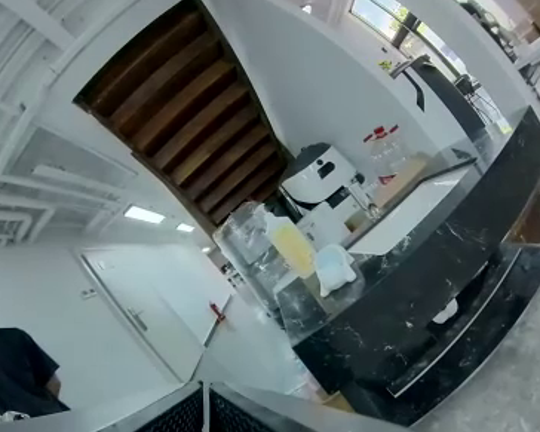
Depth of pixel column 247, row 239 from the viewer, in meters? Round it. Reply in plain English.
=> The z-distance from the camera to pixel column 247, row 239 is 1.82m.
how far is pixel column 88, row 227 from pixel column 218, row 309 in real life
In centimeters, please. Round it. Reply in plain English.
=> A string stretched from pixel column 218, row 309 to pixel column 88, row 227 would measure 303cm.
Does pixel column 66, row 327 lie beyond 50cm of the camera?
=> Yes
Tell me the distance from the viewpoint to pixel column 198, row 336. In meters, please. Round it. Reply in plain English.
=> The range from the camera to pixel column 198, row 336 is 2.88m.
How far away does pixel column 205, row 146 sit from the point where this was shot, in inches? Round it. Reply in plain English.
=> Pixel column 205, row 146 lies at roughly 89in from the camera.
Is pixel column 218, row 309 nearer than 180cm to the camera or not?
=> No
